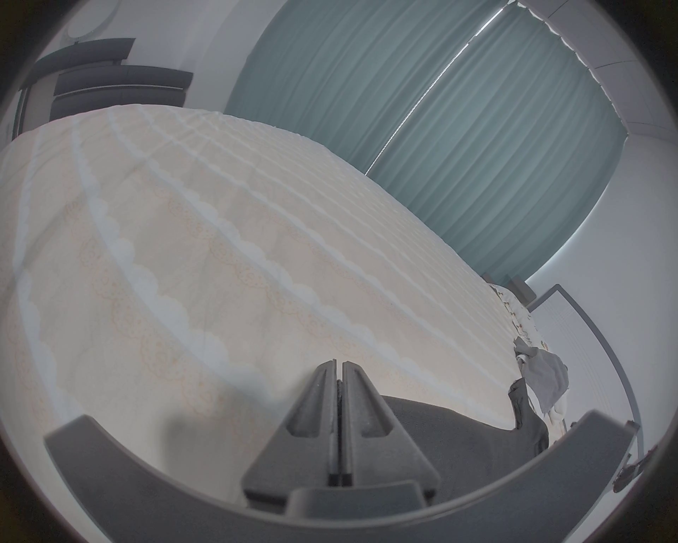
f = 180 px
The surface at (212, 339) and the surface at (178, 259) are 61 mm apart.
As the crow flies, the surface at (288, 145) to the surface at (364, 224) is 433 mm.
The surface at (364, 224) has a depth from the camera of 345 mm.
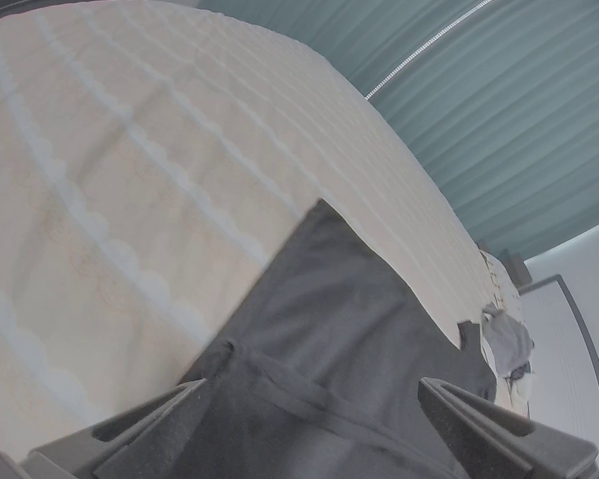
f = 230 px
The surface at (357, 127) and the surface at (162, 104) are 534 mm apart.
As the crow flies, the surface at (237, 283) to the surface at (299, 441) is 121 mm.
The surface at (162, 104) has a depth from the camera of 202 mm.
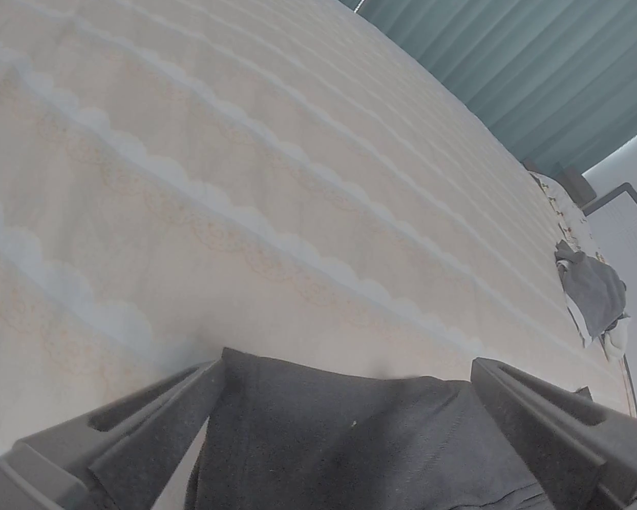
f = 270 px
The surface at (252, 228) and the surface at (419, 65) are 1101 mm apart.
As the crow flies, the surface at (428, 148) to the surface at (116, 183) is 379 mm.
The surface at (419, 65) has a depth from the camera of 850 mm.
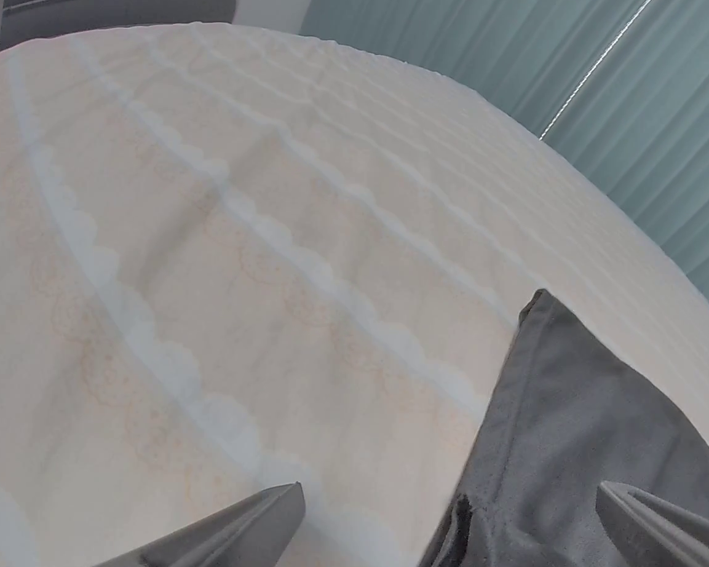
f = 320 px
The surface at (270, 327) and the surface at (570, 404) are 161 mm apart.
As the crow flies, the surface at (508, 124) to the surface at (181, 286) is 1049 mm.
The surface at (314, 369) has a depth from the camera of 125 mm.
